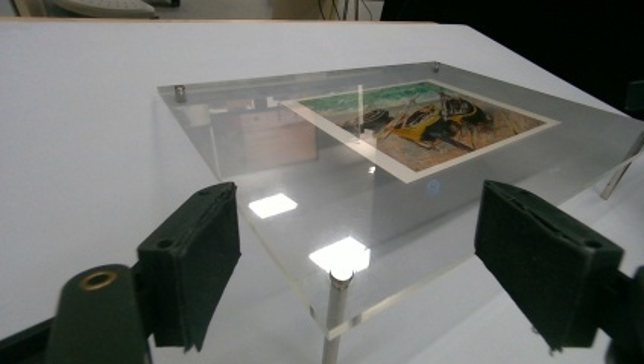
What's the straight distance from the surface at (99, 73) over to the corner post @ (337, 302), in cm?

about 28.2 centimetres

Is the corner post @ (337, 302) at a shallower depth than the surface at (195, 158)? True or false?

true

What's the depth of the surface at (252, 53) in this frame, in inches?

about 13.7 inches

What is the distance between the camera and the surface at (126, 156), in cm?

about 21.3 centimetres

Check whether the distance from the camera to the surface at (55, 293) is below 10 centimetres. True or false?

false

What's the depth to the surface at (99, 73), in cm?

about 27.1 centimetres

